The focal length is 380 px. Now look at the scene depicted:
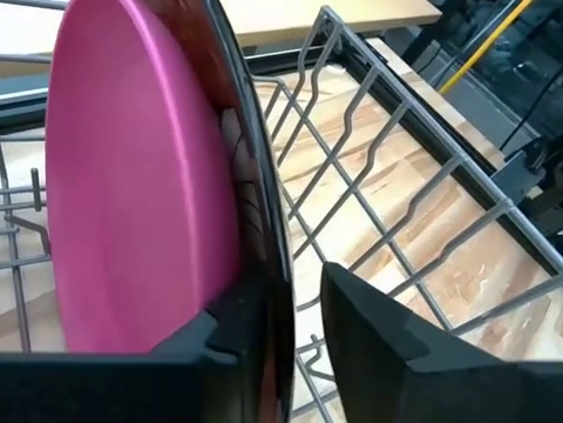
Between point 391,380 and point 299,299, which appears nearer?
point 391,380

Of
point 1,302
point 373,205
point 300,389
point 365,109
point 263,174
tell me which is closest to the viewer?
point 263,174

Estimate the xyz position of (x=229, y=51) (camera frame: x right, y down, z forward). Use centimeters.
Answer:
(-1.2, -3.6, 8.5)

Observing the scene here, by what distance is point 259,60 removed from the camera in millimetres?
531

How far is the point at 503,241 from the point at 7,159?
0.580 metres

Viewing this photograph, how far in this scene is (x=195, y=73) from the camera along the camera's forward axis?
0.336 feet

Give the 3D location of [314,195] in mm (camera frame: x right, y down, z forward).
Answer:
(35, -17, 424)

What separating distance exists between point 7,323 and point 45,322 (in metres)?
0.022

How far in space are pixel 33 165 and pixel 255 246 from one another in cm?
28.5

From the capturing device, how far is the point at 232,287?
0.085 meters

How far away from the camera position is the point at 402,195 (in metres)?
0.496

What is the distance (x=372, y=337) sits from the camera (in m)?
0.067

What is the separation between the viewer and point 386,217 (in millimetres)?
456

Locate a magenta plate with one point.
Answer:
[140,201]

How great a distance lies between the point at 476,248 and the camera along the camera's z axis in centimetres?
49.8

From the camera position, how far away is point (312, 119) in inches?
20.10

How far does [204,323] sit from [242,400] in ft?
0.052
